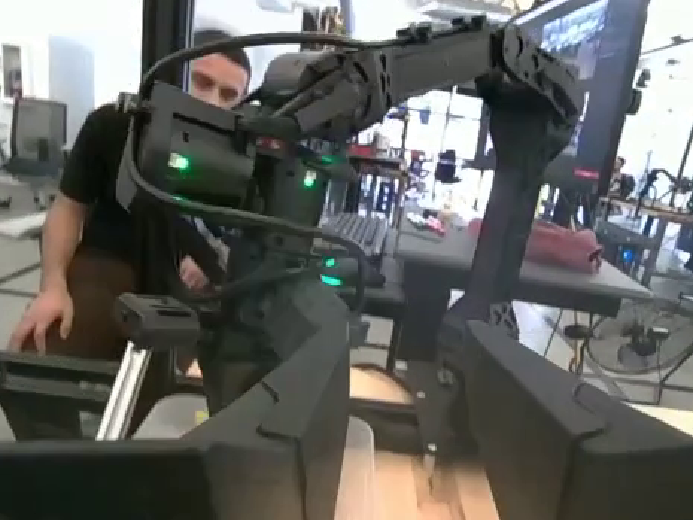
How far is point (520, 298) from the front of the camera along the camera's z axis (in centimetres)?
83.2

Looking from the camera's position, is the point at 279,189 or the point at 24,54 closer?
the point at 279,189

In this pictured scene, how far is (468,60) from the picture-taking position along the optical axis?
0.38m

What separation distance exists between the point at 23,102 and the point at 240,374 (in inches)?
181.47

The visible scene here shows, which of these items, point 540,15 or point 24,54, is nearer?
point 540,15

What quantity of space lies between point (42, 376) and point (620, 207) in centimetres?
489.8

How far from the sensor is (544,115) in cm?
44.1

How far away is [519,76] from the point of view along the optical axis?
0.41m

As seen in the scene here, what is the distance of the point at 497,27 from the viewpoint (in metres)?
0.39

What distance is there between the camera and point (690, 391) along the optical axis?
2.66 metres

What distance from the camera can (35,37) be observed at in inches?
155.67

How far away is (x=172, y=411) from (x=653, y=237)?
479.2 cm

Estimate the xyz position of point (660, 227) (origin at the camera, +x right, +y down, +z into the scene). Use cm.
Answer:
(282.7, -29.4, 419.4)

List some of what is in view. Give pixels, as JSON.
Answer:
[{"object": "person", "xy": [116, 197]}]

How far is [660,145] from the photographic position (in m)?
4.27

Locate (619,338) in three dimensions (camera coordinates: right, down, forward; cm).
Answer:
(149.6, 43.3, 257.3)

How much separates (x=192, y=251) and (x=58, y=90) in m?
4.49

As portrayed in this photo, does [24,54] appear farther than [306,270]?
Yes
